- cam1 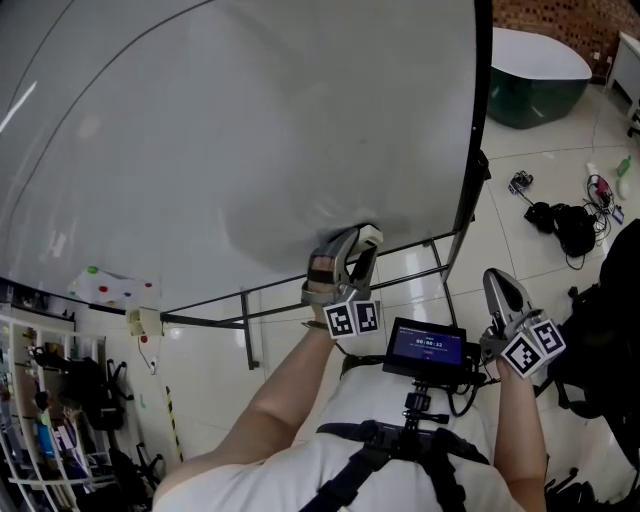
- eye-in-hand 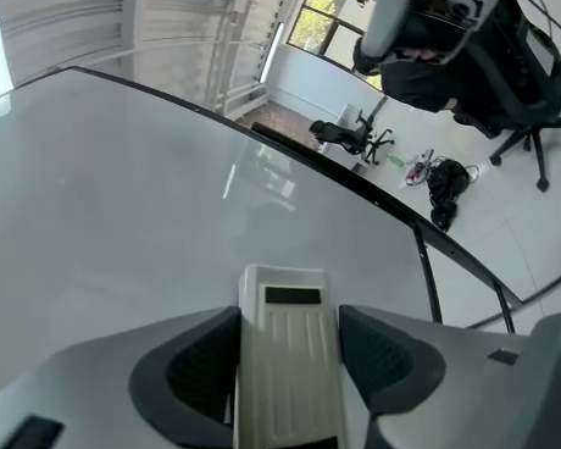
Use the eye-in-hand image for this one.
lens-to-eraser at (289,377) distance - 7.4 centimeters.
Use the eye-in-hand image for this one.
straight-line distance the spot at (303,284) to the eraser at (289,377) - 4.7 centimeters.
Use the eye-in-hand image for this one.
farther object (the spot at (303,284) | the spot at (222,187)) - The spot at (222,187).
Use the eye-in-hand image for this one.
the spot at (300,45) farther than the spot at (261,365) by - 329.0 centimeters.
